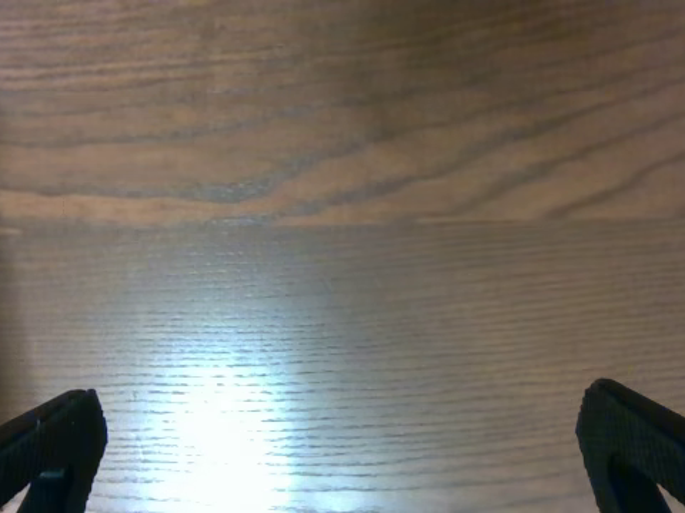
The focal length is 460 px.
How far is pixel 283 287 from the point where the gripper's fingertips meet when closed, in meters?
0.156

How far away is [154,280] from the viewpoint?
9.82 inches

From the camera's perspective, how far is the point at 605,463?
0.078m

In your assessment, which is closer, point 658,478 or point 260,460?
point 658,478

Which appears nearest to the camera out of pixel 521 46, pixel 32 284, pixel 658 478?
pixel 658 478

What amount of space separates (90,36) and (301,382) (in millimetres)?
215

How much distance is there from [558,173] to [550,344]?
89 mm

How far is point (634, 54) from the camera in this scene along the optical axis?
22.8 cm

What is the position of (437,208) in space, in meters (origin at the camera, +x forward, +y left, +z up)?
(0.240, -0.049, 0.025)

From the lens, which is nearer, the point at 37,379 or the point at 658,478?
the point at 658,478

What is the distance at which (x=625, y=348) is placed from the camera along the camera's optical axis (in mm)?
246

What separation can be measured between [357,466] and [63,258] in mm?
200

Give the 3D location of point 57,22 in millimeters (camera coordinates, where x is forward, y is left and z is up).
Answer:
(234, 149, 123)

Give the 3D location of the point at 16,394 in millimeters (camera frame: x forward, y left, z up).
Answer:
(260, 189, -80)

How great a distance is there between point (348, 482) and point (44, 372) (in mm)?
184

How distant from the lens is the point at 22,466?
6.0 centimetres

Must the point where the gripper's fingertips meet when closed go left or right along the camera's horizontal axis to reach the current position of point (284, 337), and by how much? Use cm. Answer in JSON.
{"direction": "left", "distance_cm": 2.8}

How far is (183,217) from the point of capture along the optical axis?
24.5cm

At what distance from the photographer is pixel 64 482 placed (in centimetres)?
6.8

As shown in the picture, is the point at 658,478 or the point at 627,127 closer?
the point at 658,478

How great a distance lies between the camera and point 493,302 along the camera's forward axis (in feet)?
0.805

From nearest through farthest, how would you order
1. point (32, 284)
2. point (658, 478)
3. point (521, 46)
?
1. point (658, 478)
2. point (521, 46)
3. point (32, 284)

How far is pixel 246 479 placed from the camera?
0.858 ft

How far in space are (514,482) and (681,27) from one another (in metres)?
0.247

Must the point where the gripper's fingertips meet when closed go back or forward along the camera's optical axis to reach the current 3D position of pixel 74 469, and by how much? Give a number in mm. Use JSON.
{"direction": "back", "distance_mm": 24}

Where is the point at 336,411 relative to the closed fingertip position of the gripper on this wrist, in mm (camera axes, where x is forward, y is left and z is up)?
(160, 0, -51)

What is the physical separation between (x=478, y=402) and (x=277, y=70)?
8.06 inches
